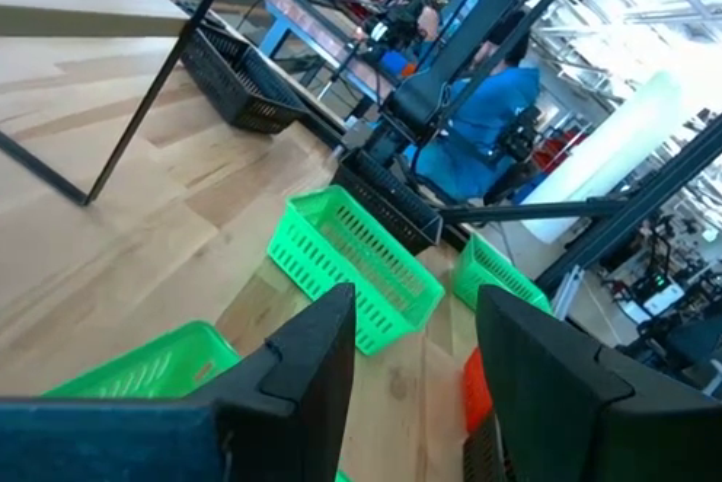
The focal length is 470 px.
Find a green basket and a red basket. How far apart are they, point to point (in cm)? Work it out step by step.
Green basket: at (318, 242), depth ≈ 38.8 cm
Red basket: at (476, 398), depth ≈ 43.7 cm
Difference in the image plane ≈ 20.3 cm
Depth difference = 43.7 - 38.8 = 4.9 cm
Straight-line distance = √(difference in the image plane² + depth difference²) = √(20.3² + 4.9²) = 20.9 cm
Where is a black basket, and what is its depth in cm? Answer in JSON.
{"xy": [254, 99], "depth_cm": 55.9}
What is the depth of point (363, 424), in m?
0.342
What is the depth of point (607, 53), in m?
3.879
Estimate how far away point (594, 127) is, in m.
3.764
